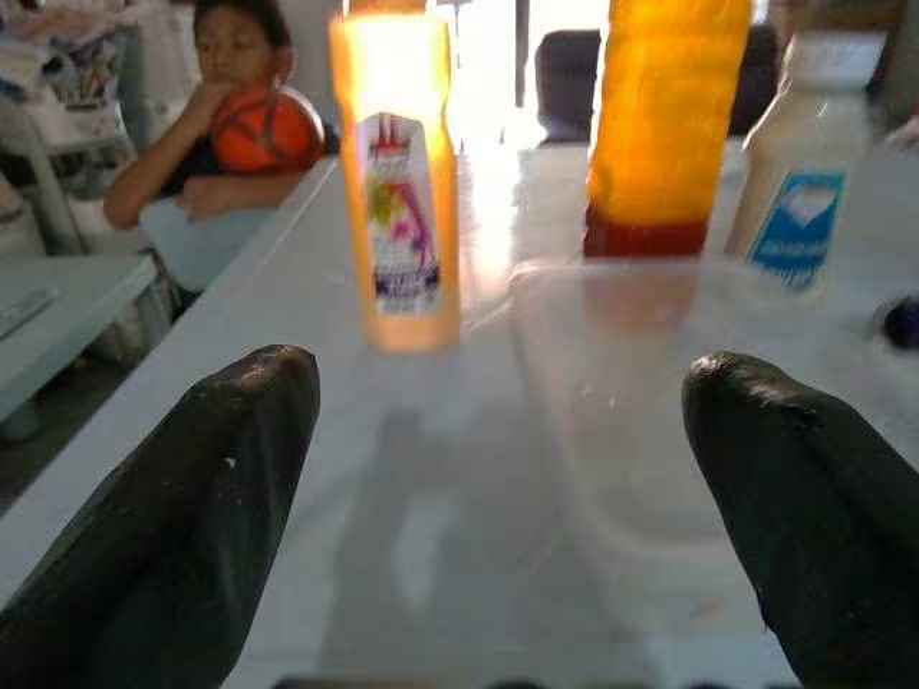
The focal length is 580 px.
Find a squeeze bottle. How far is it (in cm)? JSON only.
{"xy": [395, 174], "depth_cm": 25.8}
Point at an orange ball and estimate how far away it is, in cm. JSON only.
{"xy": [257, 129], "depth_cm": 93.4}
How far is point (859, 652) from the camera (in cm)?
6.1
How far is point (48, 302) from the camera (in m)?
1.055
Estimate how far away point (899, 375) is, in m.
0.236
